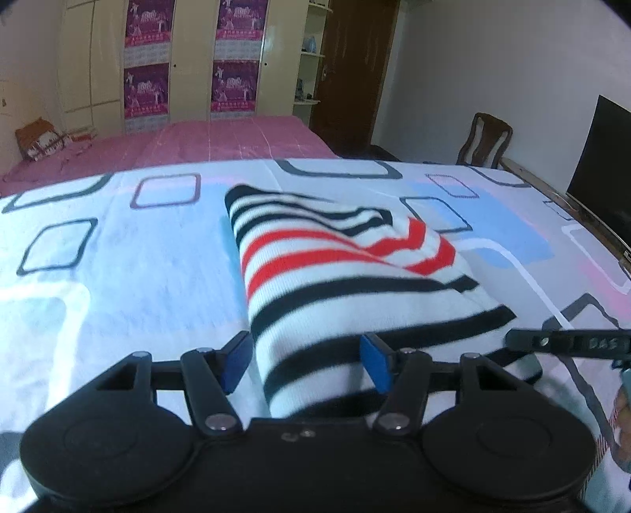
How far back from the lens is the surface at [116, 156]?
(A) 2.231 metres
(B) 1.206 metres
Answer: (B)
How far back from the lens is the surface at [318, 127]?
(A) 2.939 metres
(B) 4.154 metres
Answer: (A)
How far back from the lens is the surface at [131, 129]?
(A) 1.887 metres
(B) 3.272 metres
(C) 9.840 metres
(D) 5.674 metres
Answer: (A)
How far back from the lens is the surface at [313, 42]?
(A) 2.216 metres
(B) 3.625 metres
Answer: (A)
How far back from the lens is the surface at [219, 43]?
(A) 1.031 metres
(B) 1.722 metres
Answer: (B)
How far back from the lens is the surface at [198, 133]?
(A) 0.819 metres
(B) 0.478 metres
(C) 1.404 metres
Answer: (C)
